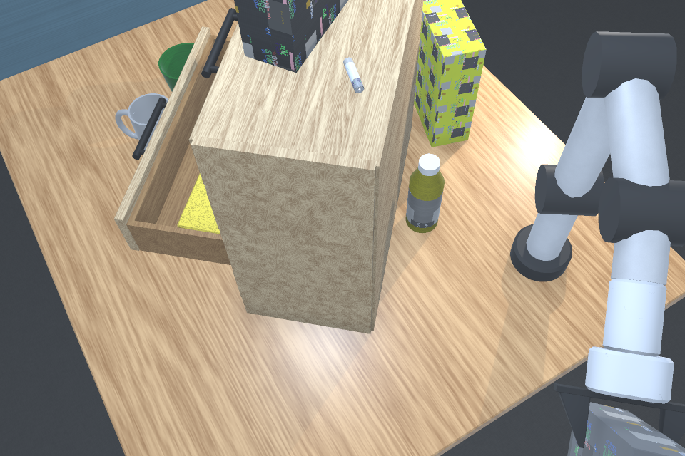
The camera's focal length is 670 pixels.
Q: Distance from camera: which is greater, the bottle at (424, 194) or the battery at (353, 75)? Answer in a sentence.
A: Of the bottle at (424, 194) and the battery at (353, 75), the one farther from the camera is the bottle.
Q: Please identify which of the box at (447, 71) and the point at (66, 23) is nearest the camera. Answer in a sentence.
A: Weighing the box at (447, 71) against the point at (66, 23) for camera distance, the nearer is the box at (447, 71).
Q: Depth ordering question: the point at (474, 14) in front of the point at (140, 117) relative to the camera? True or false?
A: false
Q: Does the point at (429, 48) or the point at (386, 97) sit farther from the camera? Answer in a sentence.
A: Depth comparison of the point at (429, 48) and the point at (386, 97): the farther is the point at (429, 48).
